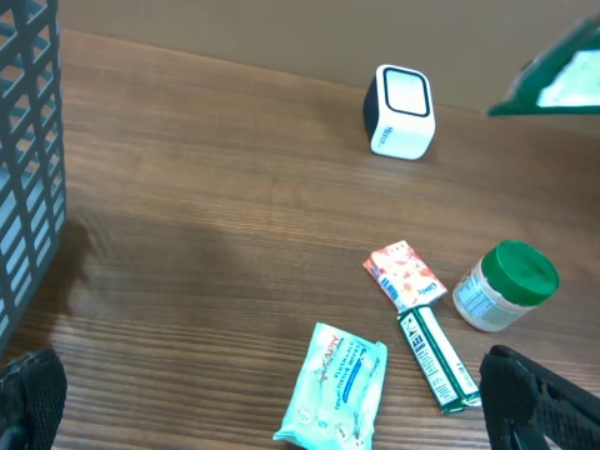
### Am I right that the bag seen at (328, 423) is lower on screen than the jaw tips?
yes

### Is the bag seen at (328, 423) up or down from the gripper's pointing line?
down

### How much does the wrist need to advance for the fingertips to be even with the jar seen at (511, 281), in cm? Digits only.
24.4

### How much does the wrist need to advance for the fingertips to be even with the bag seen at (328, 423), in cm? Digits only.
14.0

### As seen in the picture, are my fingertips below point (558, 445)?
no

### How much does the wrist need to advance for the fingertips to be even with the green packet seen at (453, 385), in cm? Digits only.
18.7

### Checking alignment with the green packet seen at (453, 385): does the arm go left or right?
right

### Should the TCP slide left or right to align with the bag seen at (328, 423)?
right

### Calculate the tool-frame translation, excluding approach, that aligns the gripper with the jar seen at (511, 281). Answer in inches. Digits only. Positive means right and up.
[+8.6, -5.5]

